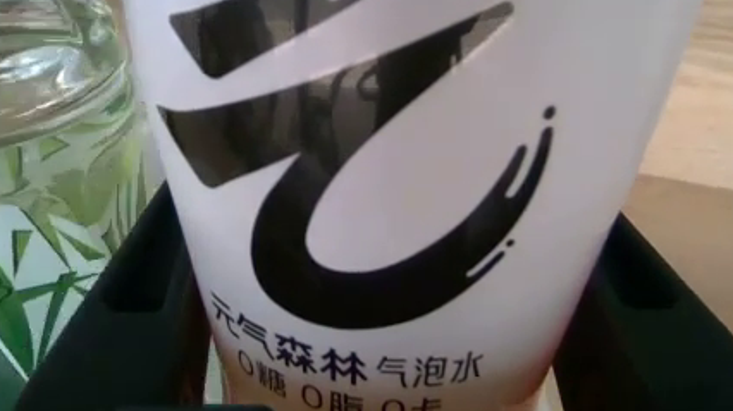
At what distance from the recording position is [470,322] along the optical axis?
0.072 metres

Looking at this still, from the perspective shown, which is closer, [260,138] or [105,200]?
[260,138]

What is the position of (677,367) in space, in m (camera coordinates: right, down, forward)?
(0.039, 0.020, 0.073)

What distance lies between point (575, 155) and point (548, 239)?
1.2 cm

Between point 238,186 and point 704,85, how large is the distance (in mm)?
344

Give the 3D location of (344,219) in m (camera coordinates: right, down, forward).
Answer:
(-0.002, 0.001, 0.062)

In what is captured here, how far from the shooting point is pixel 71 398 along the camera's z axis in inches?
2.59

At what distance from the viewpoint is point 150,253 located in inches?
3.49

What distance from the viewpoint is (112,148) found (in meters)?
0.120

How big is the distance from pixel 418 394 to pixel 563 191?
34 mm

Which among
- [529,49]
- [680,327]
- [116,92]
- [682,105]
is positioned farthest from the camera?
[682,105]

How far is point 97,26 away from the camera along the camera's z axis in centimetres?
11.3

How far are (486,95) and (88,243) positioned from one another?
101mm

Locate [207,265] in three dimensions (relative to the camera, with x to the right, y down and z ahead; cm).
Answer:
(-2.2, 0.8, 7.6)

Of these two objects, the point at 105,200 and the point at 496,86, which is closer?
the point at 496,86

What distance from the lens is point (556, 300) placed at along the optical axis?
77mm

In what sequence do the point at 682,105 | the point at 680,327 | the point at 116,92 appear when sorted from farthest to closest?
the point at 682,105 > the point at 116,92 > the point at 680,327

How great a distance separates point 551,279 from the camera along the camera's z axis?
0.240 feet

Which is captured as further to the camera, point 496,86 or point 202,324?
point 202,324

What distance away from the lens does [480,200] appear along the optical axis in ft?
0.202

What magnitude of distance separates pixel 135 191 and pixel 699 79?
323 millimetres

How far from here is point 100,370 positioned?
6.9 centimetres

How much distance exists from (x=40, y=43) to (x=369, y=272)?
0.258 feet
